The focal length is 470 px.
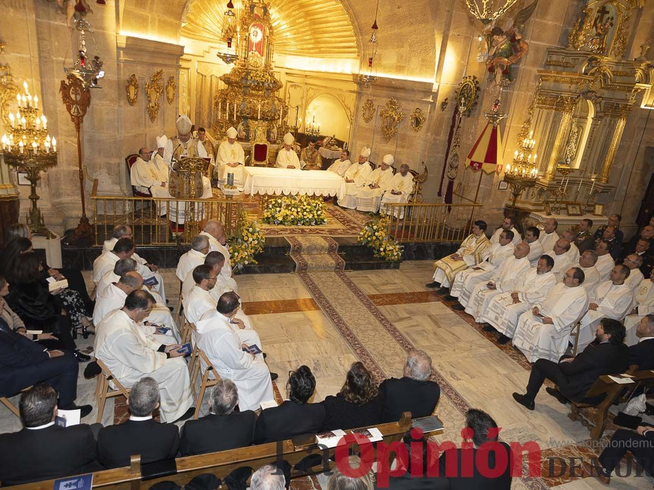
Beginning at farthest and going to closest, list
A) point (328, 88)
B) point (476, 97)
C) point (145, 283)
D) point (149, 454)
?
1. point (328, 88)
2. point (476, 97)
3. point (145, 283)
4. point (149, 454)

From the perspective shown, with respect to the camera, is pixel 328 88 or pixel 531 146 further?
pixel 328 88

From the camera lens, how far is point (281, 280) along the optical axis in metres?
8.56

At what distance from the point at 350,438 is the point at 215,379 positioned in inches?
82.8

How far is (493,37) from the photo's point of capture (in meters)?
7.05

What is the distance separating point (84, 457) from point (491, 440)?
289cm

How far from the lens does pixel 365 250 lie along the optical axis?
9853mm

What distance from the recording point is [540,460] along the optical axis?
4.89 metres

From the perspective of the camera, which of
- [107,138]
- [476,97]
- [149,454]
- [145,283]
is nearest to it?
[149,454]

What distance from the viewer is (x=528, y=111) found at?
10.7m

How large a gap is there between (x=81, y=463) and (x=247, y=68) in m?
11.7

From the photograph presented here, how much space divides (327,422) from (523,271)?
484cm

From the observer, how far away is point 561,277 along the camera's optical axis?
27.1 feet

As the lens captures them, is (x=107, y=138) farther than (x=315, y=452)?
Yes

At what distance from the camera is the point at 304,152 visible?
45.7 feet

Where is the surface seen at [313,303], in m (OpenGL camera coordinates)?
(-0.22, -0.98, -7.81)

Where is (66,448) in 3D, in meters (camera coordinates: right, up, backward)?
(-1.78, -1.39, -3.22)

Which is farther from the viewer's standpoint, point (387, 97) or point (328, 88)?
point (328, 88)

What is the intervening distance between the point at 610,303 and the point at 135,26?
9.89 meters

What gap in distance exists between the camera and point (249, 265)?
8.65 meters

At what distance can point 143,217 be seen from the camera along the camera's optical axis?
28.5 feet

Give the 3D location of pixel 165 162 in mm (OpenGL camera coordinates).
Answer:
(-3493, 1788, -10156)

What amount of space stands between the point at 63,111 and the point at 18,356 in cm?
565
